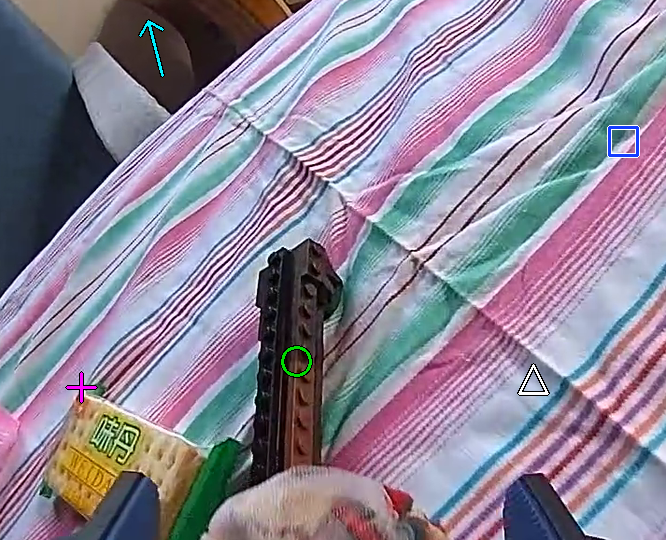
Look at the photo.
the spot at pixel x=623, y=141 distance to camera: 7.1 inches
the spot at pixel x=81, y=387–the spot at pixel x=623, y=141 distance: 10.5 inches
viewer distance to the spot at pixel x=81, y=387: 10.6 inches
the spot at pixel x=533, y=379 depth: 5.9 inches
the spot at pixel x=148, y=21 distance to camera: 42.9 inches
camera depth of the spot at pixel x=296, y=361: 6.9 inches
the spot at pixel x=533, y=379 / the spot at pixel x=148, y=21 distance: 46.4 inches
